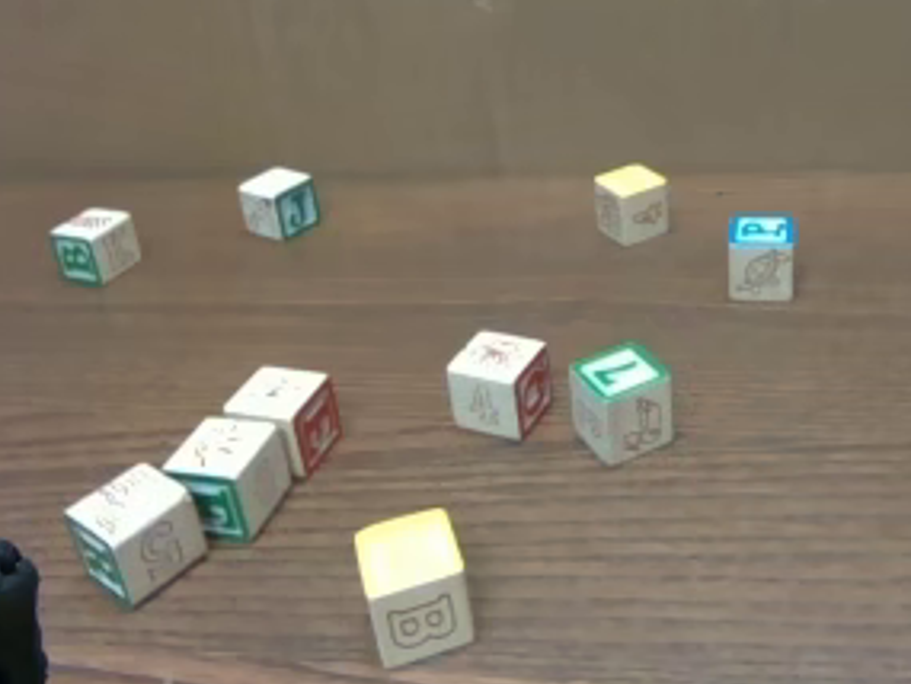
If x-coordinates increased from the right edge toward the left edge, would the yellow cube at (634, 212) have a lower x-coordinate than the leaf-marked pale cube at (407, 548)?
yes

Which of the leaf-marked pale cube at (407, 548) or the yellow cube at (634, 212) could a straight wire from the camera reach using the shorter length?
the leaf-marked pale cube

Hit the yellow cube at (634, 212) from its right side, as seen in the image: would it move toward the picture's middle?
yes

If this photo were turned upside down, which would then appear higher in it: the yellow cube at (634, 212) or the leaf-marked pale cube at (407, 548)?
the leaf-marked pale cube

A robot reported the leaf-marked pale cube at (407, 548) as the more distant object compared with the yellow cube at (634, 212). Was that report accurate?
no

